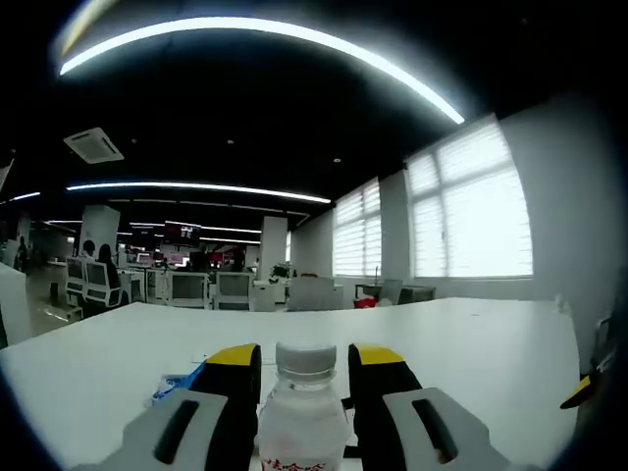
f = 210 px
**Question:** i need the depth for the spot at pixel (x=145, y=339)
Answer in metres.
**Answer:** I'd estimate 0.406 metres.

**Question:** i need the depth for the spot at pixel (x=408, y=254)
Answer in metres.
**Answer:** I'd estimate 2.793 metres.

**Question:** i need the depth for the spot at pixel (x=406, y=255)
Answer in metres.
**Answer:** I'd estimate 2.821 metres.

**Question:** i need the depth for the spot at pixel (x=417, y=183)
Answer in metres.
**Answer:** I'd estimate 2.673 metres.

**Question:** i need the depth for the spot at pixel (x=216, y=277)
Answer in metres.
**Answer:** I'd estimate 2.390 metres.

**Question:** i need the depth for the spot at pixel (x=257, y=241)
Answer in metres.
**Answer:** I'd estimate 6.151 metres.

